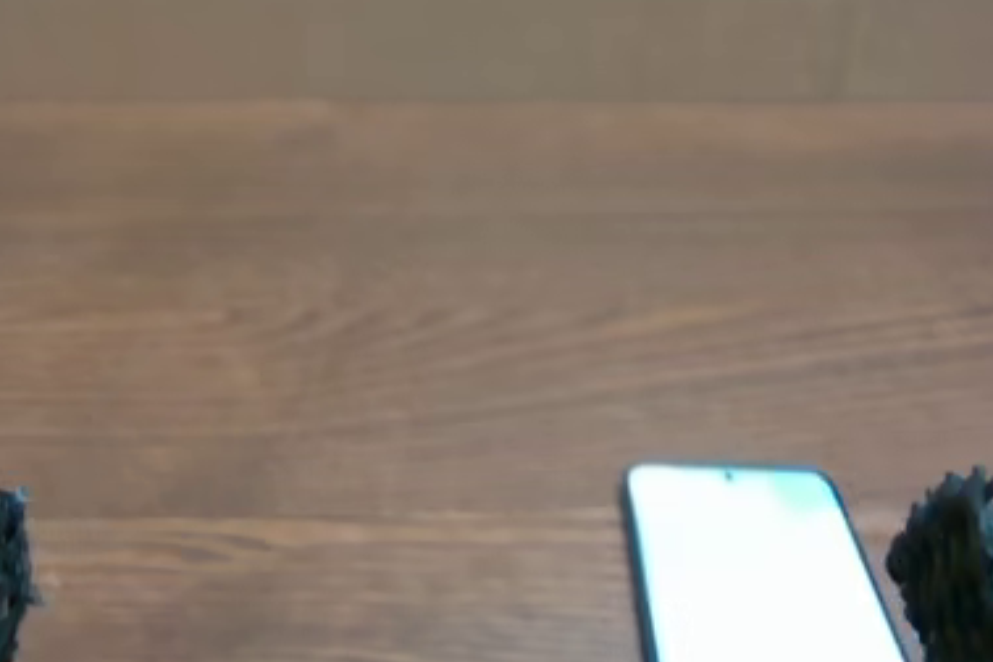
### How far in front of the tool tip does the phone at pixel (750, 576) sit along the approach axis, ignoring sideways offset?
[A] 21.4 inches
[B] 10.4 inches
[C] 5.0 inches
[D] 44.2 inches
C

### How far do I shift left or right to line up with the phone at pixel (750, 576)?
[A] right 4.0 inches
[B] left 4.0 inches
A

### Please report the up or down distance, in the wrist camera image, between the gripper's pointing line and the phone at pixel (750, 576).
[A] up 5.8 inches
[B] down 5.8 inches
B

